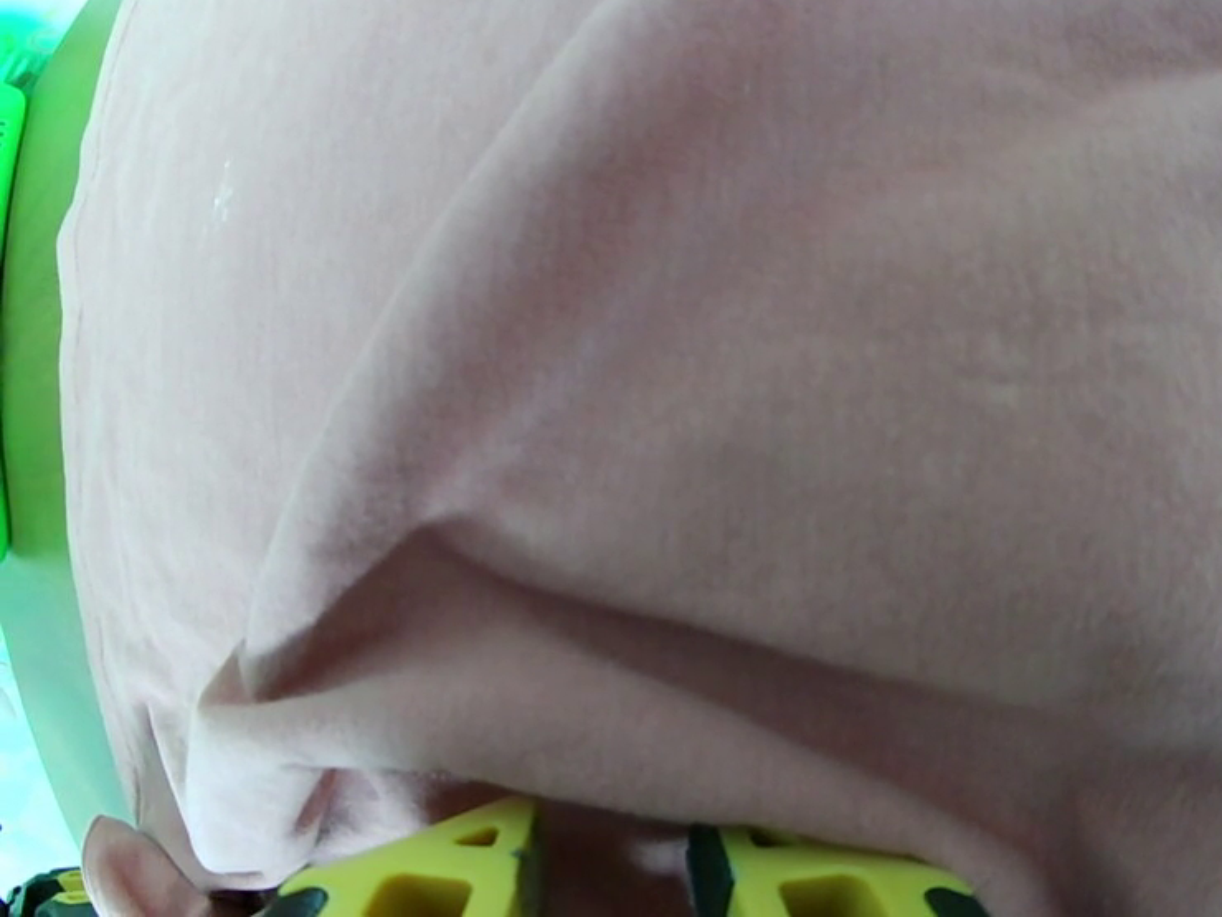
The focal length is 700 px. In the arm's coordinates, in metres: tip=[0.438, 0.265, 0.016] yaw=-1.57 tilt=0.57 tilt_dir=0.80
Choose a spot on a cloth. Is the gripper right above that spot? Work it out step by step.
Cloth: at (717, 367)
Where the gripper would land: (659, 803)
Offset right in the picture: about 0.007 m
Offset up in the picture: about 0.060 m
Picture right, in the arm's axes = (cos(yaw), sin(yaw)) = (cos(-1.57), sin(-1.57)) = (0.001, -1.000)
Picture up, in the arm's axes = (-sin(yaw), cos(yaw)) = (1.000, 0.001)
Move = offset right * picture right + offset up * picture up = 0.007 * (0.001, -1.000) + 0.060 * (1.000, 0.001) = (0.060, -0.007) m
Target = tip + move = (0.438, 0.265) + (0.060, -0.007) = (0.498, 0.258) m
Length of the move = sqrt(0.060^2 + (-0.007)^2) = 0.060 m
Lined up (within 0.02 m)? 0.060 >= 0.02, so no
